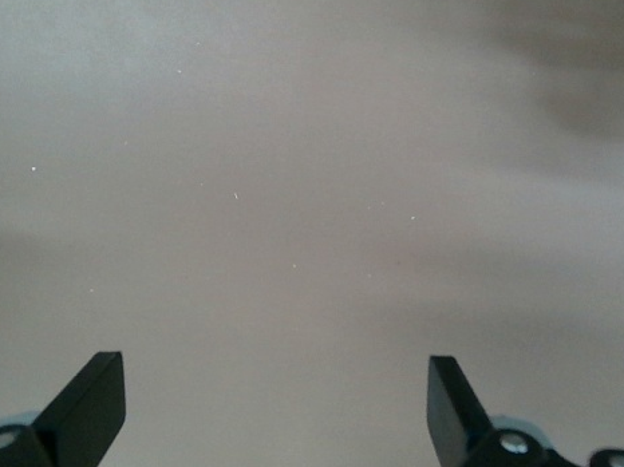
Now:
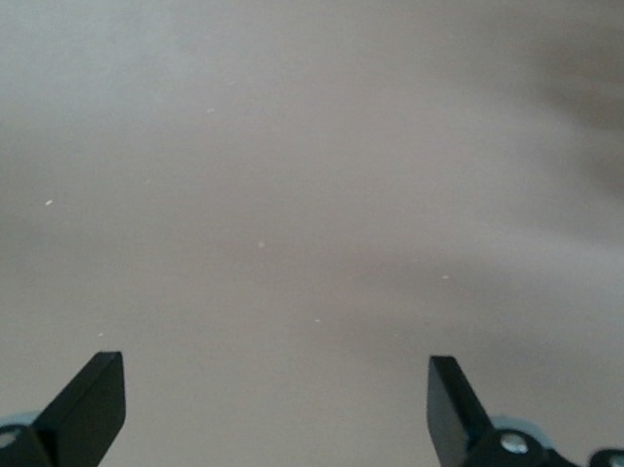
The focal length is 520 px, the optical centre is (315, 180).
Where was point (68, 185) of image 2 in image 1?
[50, 151]
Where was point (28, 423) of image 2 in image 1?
on the gripper
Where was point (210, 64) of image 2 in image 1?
[176, 27]
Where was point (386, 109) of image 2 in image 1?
[346, 60]
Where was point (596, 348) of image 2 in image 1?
[562, 280]
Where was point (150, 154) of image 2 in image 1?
[125, 117]
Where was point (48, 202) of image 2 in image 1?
[33, 169]
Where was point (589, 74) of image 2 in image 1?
[541, 14]
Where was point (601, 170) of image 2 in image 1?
[558, 107]
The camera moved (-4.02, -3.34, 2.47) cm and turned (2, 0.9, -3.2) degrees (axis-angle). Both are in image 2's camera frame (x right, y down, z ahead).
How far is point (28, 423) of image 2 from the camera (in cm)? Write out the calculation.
Match in image 1: it moves with the camera, so can't triangulate
Depth by eye ~ 11.3 cm
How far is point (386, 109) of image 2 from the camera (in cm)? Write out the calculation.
Match in image 1: (346, 60)
Lens distortion: small
With the camera's turn undone = (346, 60) rotated by (-2, -0.9, 3.2) degrees = (344, 81)
Parallax in x = 344 - 386 = -42 px
Pixels from centre = 344 - 315 = 29 px
Depth = (focal length * move right - pixels from centre * move ahead) / parallax = (520 * (-4.02) - 29 * 2.47) / (-42) = (-2090.4 - 71.63) / (-42) = -2162.03 / (-42) = 51.5 cm
